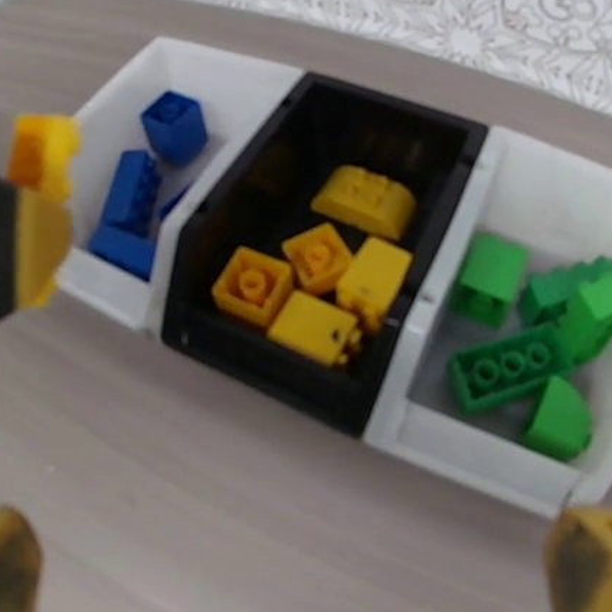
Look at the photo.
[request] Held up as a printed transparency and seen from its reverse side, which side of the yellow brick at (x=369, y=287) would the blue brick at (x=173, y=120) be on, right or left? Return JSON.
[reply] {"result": "right"}
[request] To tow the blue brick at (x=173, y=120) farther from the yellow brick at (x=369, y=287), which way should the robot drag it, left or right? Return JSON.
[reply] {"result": "left"}
